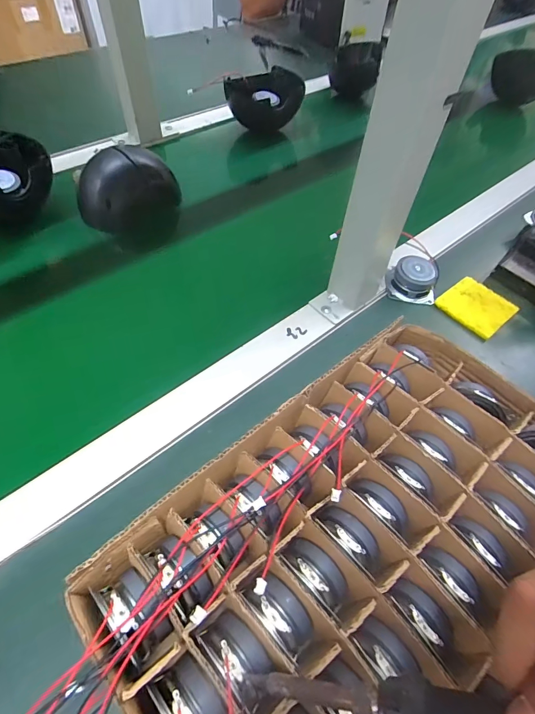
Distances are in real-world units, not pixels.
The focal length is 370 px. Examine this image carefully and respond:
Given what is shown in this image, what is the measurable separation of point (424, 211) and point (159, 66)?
773mm

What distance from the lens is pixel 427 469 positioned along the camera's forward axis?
25.3cm

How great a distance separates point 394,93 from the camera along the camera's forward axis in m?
0.246

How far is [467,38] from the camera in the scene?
0.739ft

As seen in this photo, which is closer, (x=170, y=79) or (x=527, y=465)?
(x=527, y=465)

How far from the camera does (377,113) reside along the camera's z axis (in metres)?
0.261

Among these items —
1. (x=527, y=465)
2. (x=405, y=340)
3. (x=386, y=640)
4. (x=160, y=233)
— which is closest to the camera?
(x=386, y=640)

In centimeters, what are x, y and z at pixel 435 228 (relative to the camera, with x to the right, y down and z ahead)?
(22.4, -17.2, 49.2)

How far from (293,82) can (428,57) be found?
1.491 feet

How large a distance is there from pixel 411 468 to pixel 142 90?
60.6cm

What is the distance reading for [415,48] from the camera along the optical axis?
22.4cm

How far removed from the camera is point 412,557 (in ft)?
0.704

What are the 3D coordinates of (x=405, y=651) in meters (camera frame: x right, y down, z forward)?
(0.074, 0.158, 0.198)

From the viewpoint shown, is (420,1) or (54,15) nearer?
(420,1)

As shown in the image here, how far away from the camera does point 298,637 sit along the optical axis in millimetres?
201

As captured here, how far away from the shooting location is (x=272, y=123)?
60.9 centimetres

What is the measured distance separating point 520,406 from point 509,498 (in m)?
0.082

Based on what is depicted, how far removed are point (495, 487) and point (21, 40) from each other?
8.914 ft

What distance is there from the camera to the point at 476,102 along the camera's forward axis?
81.9 cm

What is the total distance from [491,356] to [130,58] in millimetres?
589

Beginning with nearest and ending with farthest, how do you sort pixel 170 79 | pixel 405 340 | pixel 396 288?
pixel 405 340
pixel 396 288
pixel 170 79

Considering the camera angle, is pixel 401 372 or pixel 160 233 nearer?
pixel 401 372

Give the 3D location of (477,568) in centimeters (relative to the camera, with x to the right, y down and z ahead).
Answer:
(12.3, 12.4, 21.6)
